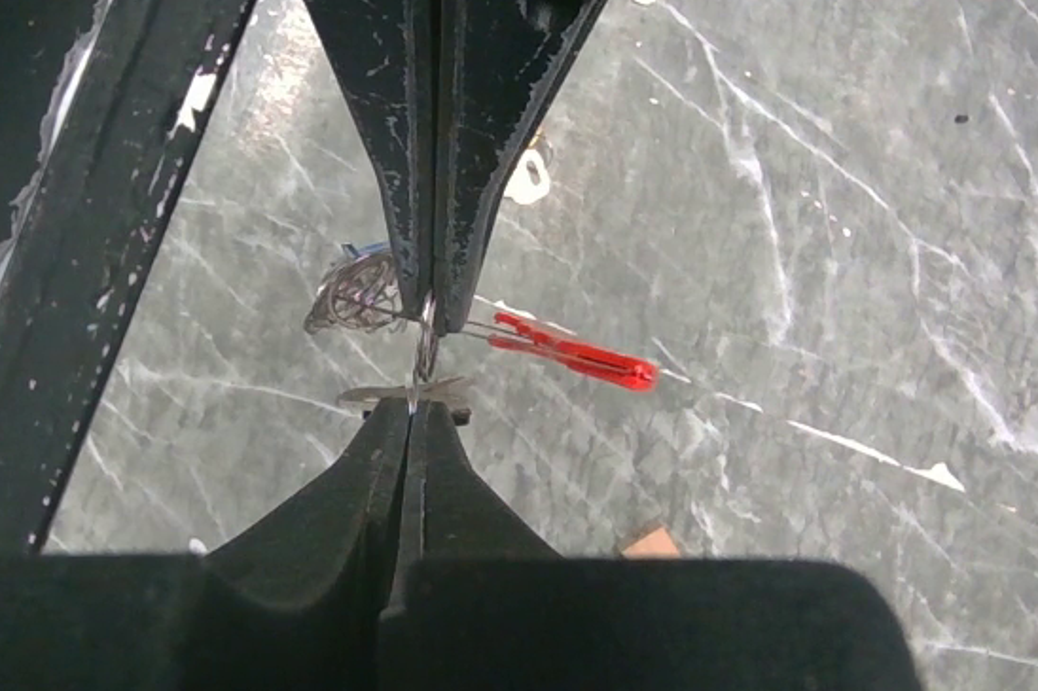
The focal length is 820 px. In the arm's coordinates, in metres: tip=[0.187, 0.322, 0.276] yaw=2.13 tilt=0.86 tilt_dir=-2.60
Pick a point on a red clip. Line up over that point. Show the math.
Red clip: pixel (631, 372)
Going straight down, the gripper lands at: (424, 346)
Offset right in the picture ≈ 0.106 m
Offset up in the picture ≈ -0.013 m
Picture right, in the arm's axes = (cos(yaw), sin(yaw)) = (cos(2.13), sin(2.13)) = (-0.531, 0.848)
Picture up, in the arm's axes = (-sin(yaw), cos(yaw)) = (-0.848, -0.531)
Move = offset right · picture right + offset up · picture up = 0.106 · (-0.531, 0.848) + (-0.013) · (-0.848, -0.531) = (-0.045, 0.097) m
New position = tip + move = (0.187, 0.322) + (-0.045, 0.097) = (0.142, 0.419) m
Distance to move = √((-0.045)² + 0.097²) = 0.107 m
Lined up before the move (within 0.02 m)? 0.107 ≥ 0.02, so no
